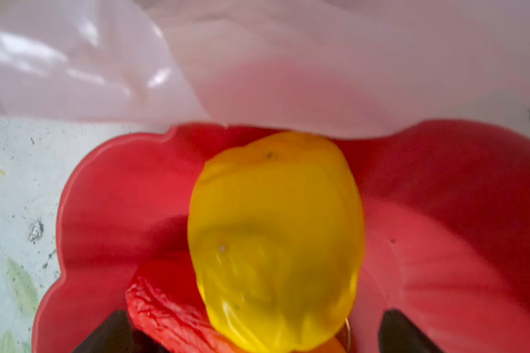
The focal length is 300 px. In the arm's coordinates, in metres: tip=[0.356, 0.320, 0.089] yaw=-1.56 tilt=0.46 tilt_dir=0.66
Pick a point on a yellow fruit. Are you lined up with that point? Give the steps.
Yellow fruit: at (276, 243)
Going straight down, the gripper lands at: (252, 327)
Offset right in the picture ~ 0.007 m
Offset up in the picture ~ 0.025 m
Picture right, in the arm's axes = (cos(yaw), sin(yaw)) = (cos(-1.56), sin(-1.56)) = (0.011, -1.000)
Picture up, in the arm's axes = (-sin(yaw), cos(yaw)) = (1.000, 0.011)
Move = offset right * picture right + offset up * picture up = 0.007 * (0.011, -1.000) + 0.025 * (1.000, 0.011) = (0.025, -0.007) m
Target = tip + move = (0.356, 0.320) + (0.025, -0.007) = (0.381, 0.313) m
Length of the move = sqrt(0.025**2 + (-0.007)**2) = 0.026 m
Lined up (within 0.02 m)? 0.026 >= 0.02, so no
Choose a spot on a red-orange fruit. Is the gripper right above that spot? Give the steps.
Red-orange fruit: at (206, 335)
Going straight down, the gripper lands at: (252, 327)
Offset right in the picture ~ -0.029 m
Offset up in the picture ~ -0.028 m
Picture right, in the arm's axes = (cos(yaw), sin(yaw)) = (cos(-1.56), sin(-1.56)) = (0.011, -1.000)
Picture up, in the arm's axes = (-sin(yaw), cos(yaw)) = (1.000, 0.011)
Move = offset right * picture right + offset up * picture up = -0.029 * (0.011, -1.000) + (-0.028) * (1.000, 0.011) = (-0.028, 0.029) m
Target = tip + move = (0.356, 0.320) + (-0.028, 0.029) = (0.328, 0.349) m
Length of the move = sqrt((-0.028)**2 + 0.029**2) = 0.040 m
Lined up (within 0.02 m)? 0.040 >= 0.02, so no
